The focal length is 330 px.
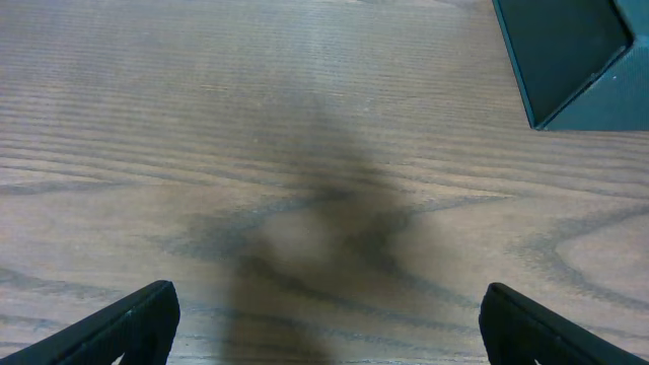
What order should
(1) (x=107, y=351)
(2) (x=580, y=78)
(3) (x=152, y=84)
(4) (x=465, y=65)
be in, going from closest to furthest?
(1) (x=107, y=351) → (2) (x=580, y=78) → (3) (x=152, y=84) → (4) (x=465, y=65)

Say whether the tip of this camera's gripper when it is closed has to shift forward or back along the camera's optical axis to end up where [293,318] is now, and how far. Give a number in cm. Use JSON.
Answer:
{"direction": "forward", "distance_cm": 8.9}

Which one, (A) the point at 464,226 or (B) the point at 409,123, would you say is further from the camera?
(B) the point at 409,123

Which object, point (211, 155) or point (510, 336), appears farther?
point (211, 155)

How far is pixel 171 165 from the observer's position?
218 mm

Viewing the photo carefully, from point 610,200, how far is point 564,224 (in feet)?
0.139

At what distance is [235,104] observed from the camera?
9.41 inches

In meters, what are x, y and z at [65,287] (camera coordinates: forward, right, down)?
(0.185, -0.149, 0.059)

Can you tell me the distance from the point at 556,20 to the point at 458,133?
96mm

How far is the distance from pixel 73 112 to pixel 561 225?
342mm

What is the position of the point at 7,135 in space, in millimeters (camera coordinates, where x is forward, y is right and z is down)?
(221, -216, -32)

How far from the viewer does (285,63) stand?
256 mm

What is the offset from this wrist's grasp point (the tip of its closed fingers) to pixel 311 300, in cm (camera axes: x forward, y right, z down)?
(9.3, -0.8, 3.4)

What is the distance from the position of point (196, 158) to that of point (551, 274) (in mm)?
238

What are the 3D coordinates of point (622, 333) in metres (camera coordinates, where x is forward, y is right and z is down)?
(0.189, 0.171, 0.087)

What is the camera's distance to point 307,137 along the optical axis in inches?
9.09

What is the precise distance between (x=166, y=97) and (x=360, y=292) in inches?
7.53

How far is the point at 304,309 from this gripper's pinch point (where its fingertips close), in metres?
0.100

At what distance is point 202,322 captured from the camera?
18.1cm

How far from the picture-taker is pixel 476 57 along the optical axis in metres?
0.268

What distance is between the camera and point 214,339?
17.9cm

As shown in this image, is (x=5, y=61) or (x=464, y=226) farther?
(x=5, y=61)

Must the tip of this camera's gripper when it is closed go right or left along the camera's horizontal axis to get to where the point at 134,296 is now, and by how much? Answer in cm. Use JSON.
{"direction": "left", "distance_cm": 4.7}

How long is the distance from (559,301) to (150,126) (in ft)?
0.939

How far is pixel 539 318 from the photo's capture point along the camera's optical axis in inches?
2.77

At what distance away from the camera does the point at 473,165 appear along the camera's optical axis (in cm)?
22.8

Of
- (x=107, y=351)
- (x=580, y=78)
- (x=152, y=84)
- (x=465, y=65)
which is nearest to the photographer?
(x=107, y=351)
